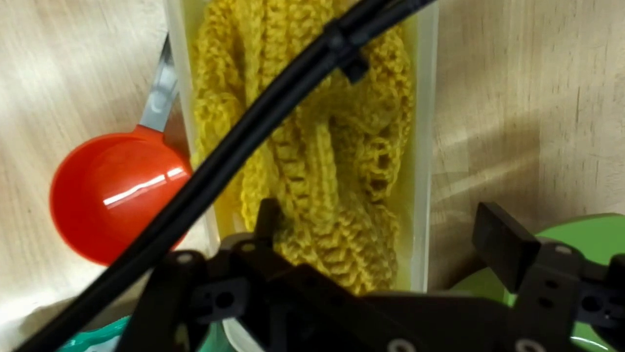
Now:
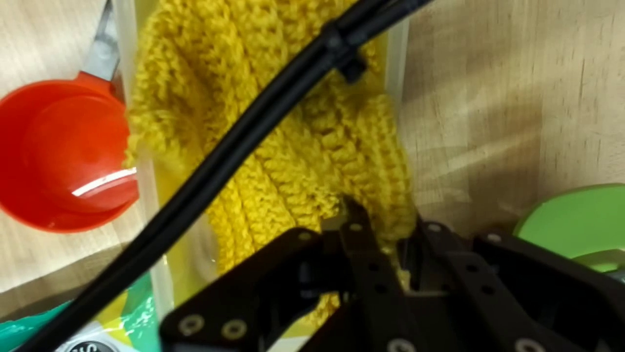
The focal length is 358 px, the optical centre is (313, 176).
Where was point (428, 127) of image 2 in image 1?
[430, 154]
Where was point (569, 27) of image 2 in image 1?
[564, 58]
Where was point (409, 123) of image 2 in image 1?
hidden
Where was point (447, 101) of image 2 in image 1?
[448, 130]
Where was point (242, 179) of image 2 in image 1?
hidden
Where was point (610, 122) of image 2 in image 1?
[607, 144]
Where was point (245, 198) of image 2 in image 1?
hidden
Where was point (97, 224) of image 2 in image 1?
hidden
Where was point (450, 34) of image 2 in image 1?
[449, 69]
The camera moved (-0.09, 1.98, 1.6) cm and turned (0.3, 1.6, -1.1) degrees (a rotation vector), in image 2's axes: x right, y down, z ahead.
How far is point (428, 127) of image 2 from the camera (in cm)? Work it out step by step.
Match in image 1: (430, 154)
Lens distortion: small
Corrected for the turn = (430, 154) rotated by (-0.3, -1.6, 1.1) degrees = (419, 158)
Shift in y = 158 - 127 = 31 px
Pixels from centre = 158 - 176 = -18 px
Depth = (focal length * move down - pixels from centre * move ahead) / shift = (358 * 1.98 - (-18) * 1.6) / 31 = (708.84 - (-28.8)) / 31 = 737.64 / 31 = 23.8 cm
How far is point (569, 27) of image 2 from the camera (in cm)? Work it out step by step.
Match in image 1: (564, 58)
Lens distortion: small
Corrected for the turn = (564, 58) rotated by (-0.3, -1.6, 1.1) degrees = (551, 67)
Shift in y = 67 - 27 = 40 px
Pixels from centre = 67 - 176 = -109 px
Depth = (focal length * move down - pixels from centre * move ahead) / shift = (358 * 1.98 - (-109) * 1.6) / 40 = (708.84 - (-174.4)) / 40 = 883.24 / 40 = 22.1 cm
